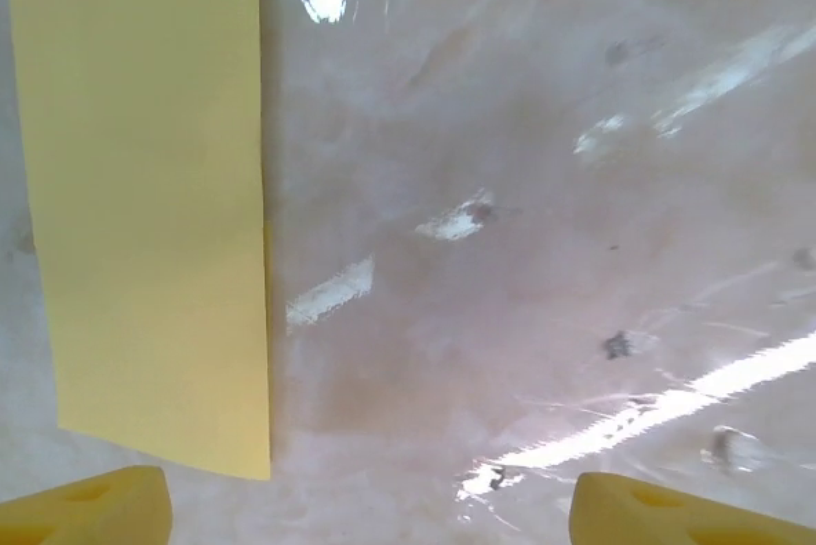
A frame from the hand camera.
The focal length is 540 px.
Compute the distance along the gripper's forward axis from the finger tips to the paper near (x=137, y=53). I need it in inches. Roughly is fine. approximately 5 inches
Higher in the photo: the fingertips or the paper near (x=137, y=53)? the paper near (x=137, y=53)
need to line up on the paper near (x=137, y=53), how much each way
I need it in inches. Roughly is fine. left by 3 inches / up by 3 inches
